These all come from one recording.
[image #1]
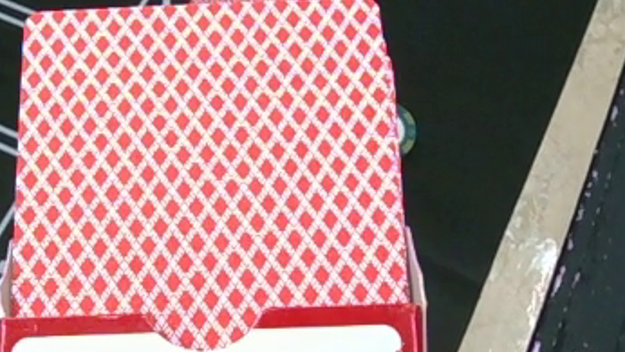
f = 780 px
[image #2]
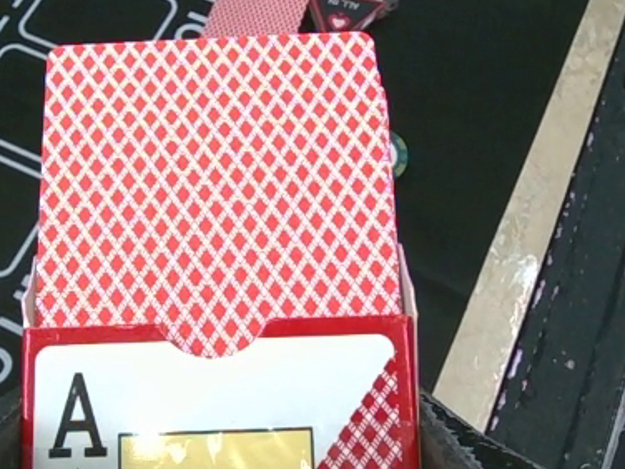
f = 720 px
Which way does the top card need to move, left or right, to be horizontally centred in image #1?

right

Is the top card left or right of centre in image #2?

left

